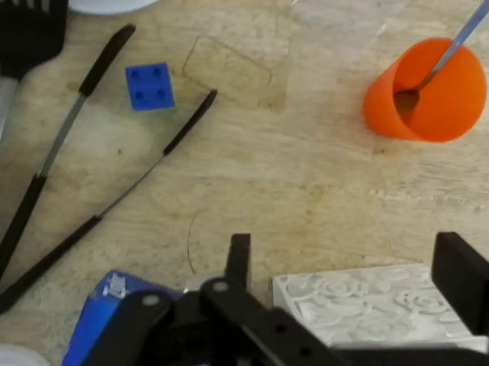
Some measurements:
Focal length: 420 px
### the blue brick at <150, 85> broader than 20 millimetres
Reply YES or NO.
YES

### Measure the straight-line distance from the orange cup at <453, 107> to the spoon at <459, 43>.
Roughly 56 millimetres

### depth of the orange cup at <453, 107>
Roughly 336 millimetres

